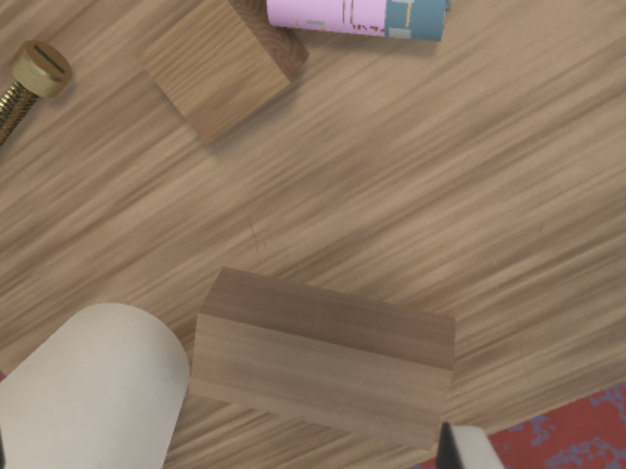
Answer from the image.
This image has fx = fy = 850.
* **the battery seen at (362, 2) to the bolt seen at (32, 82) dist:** 11.1 centimetres
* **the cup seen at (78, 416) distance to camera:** 25.8 centimetres
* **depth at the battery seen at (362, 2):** 23.5 centimetres
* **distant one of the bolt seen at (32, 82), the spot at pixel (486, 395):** The spot at pixel (486, 395)
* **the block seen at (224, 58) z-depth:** 24.1 centimetres
